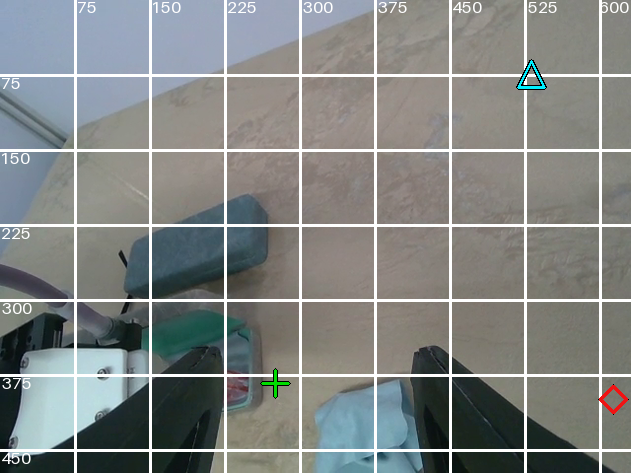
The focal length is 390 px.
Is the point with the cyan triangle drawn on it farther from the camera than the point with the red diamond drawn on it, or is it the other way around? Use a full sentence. Of the pair the point with the cyan triangle drawn on it and the point with the red diamond drawn on it, the one farther out is the point with the cyan triangle drawn on it.
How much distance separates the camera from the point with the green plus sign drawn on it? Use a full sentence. The depth at the point with the green plus sign drawn on it is 30.6cm.
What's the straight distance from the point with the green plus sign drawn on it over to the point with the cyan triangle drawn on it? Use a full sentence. The actual distance between the point with the green plus sign drawn on it and the point with the cyan triangle drawn on it is close to 34.7cm.
